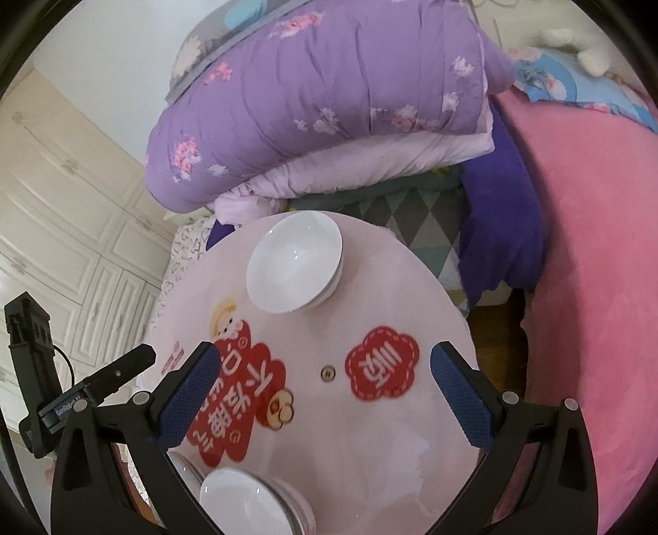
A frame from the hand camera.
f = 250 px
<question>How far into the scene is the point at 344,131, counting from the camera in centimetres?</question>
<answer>41.8</answer>
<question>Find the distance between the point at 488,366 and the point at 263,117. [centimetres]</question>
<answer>87.5</answer>
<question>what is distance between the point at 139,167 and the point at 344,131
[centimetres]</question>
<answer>201.1</answer>
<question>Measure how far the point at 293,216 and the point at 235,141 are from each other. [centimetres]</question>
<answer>29.6</answer>
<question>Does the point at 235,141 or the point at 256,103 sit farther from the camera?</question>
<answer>point at 235,141</answer>
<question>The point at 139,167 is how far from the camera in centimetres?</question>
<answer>154.7</answer>
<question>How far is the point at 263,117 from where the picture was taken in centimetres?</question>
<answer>39.4</answer>
